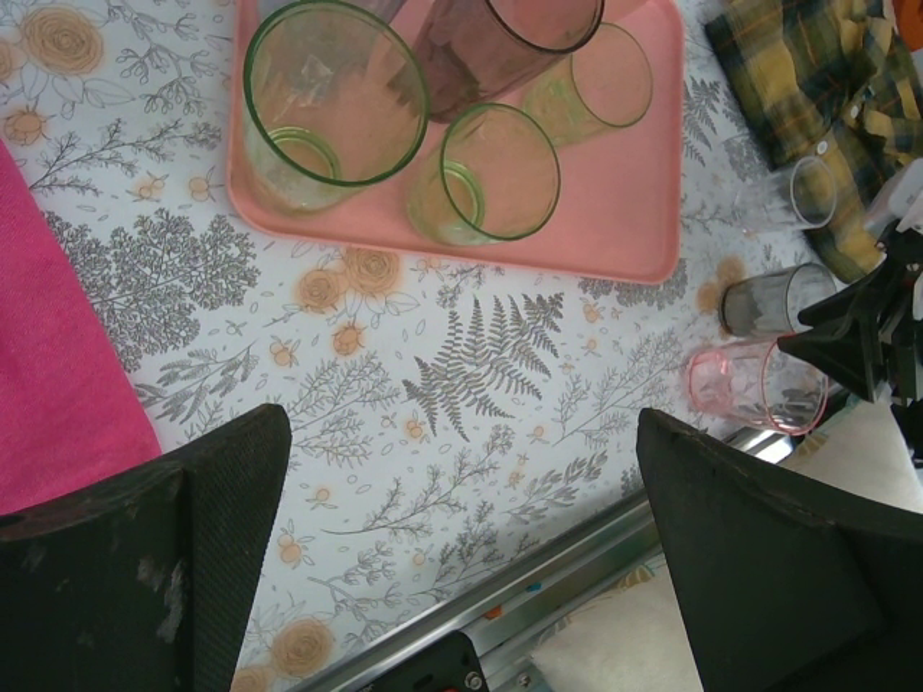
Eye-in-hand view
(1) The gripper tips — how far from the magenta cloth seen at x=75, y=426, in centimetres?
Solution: 26 cm from the fingertips.
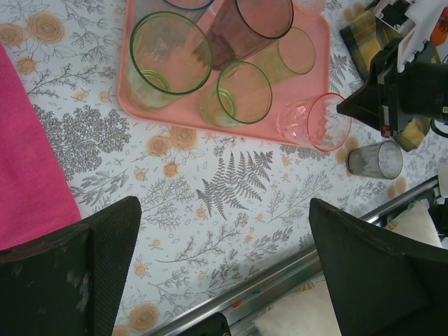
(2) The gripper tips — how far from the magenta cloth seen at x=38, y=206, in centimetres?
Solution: 27 cm from the fingertips.
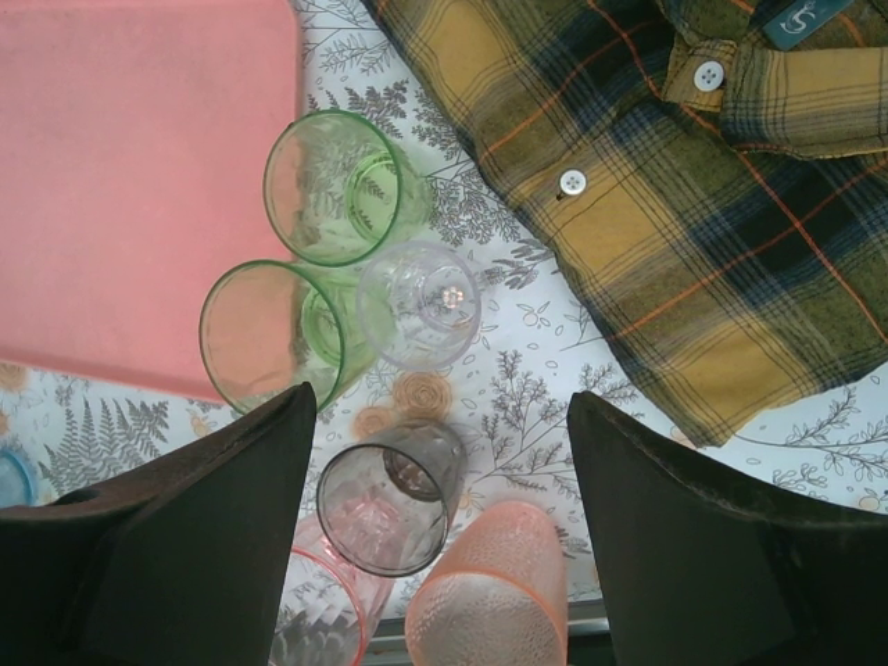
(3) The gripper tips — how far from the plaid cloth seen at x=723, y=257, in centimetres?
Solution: 18 cm from the fingertips.
